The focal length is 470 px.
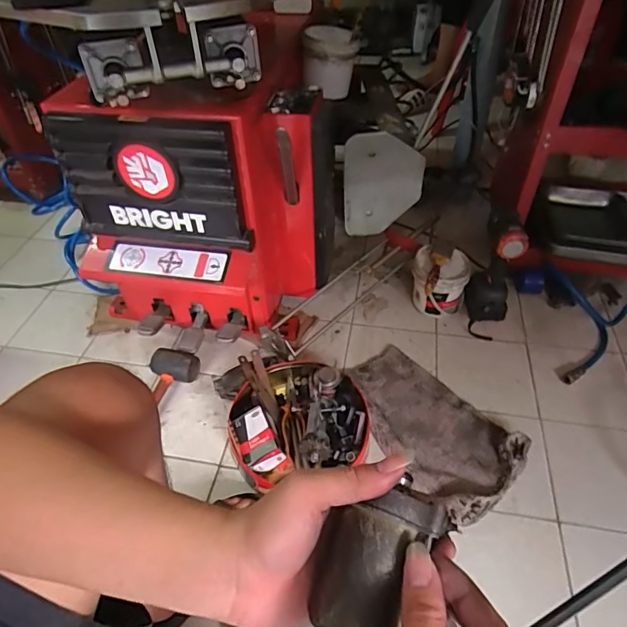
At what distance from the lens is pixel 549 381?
975mm

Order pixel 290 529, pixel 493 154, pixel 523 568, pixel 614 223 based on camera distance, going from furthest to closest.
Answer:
1. pixel 493 154
2. pixel 614 223
3. pixel 523 568
4. pixel 290 529

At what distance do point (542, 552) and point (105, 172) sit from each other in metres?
0.967

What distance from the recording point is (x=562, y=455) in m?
0.870

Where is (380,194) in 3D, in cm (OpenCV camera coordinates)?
(14.4, -25.4, 100.1)

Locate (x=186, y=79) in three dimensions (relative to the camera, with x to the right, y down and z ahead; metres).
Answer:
(-0.180, -0.332, 0.663)

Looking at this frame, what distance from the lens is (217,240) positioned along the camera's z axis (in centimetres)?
86.4

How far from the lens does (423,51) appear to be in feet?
8.030

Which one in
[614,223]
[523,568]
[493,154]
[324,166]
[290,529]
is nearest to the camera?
[290,529]

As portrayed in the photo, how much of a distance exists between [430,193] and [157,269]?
91.4 cm

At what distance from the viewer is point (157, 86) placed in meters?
0.666

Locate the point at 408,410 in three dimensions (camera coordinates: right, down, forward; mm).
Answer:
(192, 195, 944)

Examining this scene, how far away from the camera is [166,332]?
108.1 cm

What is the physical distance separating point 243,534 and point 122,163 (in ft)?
2.310

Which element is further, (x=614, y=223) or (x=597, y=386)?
(x=614, y=223)

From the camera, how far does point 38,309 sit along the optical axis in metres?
1.184

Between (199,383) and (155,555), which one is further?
(199,383)

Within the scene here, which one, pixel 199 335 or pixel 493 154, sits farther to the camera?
pixel 493 154

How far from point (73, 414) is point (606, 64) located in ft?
5.400

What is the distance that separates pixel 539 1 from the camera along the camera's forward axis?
933 mm

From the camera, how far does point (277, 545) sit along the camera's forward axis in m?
0.257

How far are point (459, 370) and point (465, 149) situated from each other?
0.718 metres

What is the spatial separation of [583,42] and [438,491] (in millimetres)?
826
